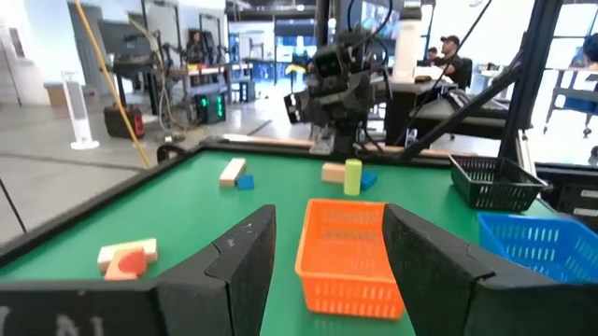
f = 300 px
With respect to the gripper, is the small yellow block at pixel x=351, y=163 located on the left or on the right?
right
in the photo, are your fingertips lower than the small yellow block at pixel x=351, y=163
yes
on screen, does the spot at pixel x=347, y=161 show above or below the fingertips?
above
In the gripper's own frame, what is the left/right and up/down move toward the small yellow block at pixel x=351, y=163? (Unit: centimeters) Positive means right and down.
(7.6, 11.3)
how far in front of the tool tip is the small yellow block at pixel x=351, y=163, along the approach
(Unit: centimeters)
40.3
